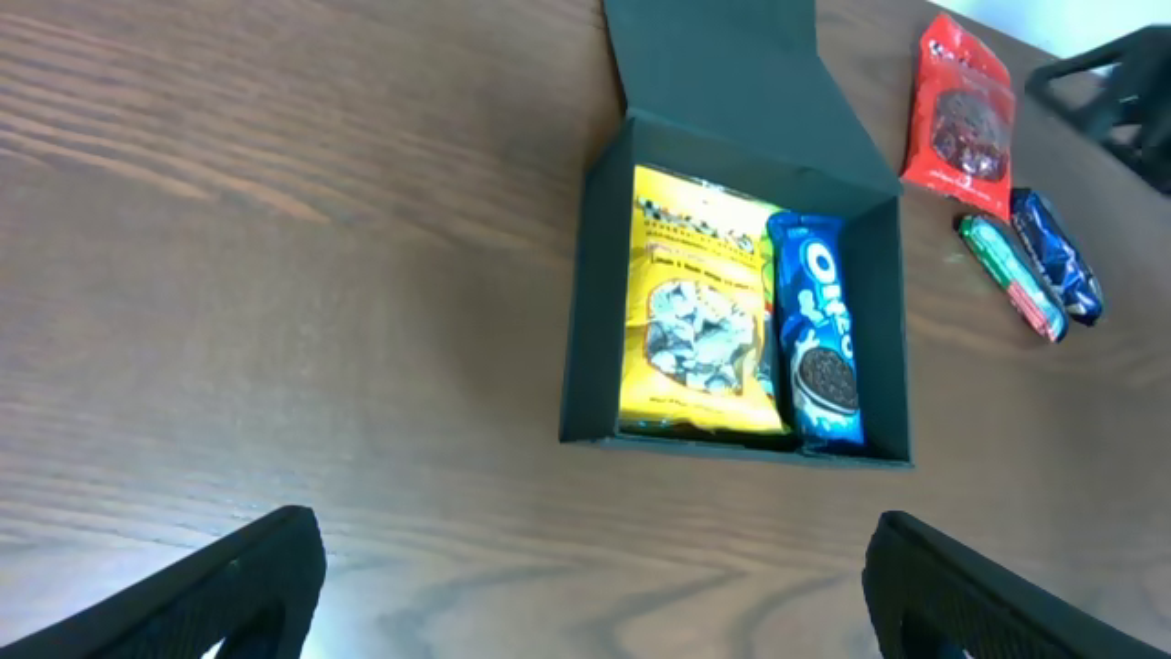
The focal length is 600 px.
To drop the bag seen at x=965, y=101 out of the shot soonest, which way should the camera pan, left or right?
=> left
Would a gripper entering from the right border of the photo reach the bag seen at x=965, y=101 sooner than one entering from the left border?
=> yes
